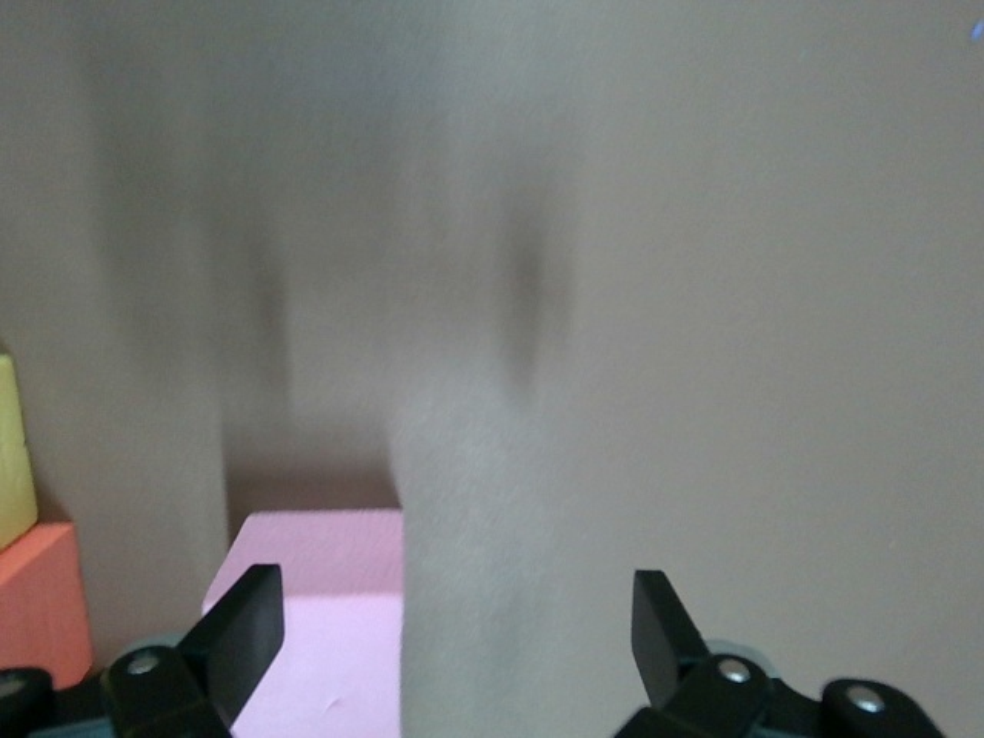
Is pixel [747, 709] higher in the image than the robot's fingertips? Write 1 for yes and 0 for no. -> 0.
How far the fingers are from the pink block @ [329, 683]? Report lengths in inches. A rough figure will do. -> roughly 2 inches
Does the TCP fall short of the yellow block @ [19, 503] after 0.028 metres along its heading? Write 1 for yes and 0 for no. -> 1
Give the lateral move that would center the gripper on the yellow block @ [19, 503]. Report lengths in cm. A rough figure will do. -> For the yellow block @ [19, 503]: 16 centimetres left.
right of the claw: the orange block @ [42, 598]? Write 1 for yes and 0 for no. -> 0
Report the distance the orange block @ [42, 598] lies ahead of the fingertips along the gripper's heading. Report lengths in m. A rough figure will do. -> Something like 0.04 metres.
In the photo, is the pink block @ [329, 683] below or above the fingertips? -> The pink block @ [329, 683] appears below the fingertips in the photo.
